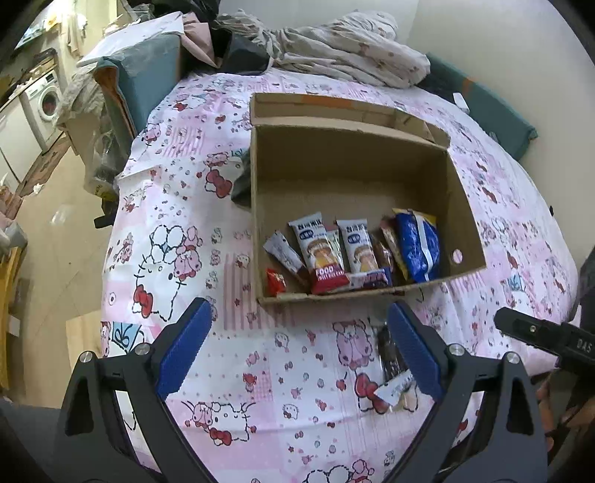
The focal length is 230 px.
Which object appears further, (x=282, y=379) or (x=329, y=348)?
(x=329, y=348)

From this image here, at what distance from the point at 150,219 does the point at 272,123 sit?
0.228 m

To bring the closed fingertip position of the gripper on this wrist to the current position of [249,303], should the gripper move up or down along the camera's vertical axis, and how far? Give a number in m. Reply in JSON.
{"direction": "down", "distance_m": 0.041}

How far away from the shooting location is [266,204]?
0.307 metres

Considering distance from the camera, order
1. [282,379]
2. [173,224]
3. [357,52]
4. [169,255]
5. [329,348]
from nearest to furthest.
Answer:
[282,379] → [329,348] → [169,255] → [173,224] → [357,52]

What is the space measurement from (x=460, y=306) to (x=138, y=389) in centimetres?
38.1

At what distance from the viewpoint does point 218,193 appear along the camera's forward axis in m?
0.335

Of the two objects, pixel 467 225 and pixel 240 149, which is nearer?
pixel 467 225

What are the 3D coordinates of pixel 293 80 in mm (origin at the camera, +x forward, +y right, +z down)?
(697, -21, -579)

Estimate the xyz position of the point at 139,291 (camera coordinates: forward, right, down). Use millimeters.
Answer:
(236, -204, 69)

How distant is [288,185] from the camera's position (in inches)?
12.69

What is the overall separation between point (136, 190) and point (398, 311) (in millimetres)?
430

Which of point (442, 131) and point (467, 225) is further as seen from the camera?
point (442, 131)

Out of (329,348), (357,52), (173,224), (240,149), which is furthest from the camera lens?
(357,52)

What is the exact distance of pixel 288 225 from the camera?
300 mm

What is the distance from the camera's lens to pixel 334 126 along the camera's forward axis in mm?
242

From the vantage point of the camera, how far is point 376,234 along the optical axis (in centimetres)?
31.3

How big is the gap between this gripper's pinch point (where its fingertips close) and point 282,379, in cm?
14.2

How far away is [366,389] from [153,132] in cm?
59.9

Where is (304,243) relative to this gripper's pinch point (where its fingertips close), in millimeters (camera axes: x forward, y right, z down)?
(139, 6, -29)

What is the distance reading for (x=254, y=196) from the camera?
197mm

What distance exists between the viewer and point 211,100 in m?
0.493

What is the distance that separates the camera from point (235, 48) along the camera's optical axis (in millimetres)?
606

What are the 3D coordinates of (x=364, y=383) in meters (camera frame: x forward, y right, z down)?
(0.215, 0.074, 0.166)

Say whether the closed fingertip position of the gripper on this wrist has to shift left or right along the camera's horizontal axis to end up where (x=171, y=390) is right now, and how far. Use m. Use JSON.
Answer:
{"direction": "left", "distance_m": 0.046}

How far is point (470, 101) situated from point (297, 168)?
1.233 m

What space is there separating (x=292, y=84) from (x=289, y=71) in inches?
6.72
